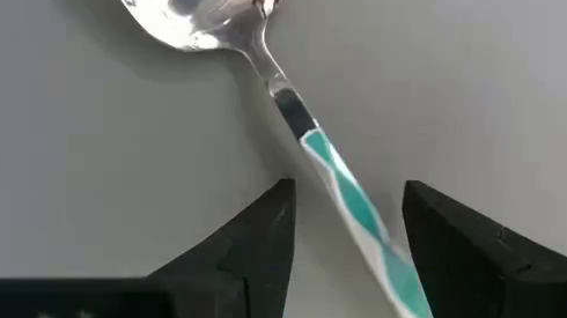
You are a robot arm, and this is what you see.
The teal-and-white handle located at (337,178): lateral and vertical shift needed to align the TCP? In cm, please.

Left by 0.7cm, then up by 1.0cm.

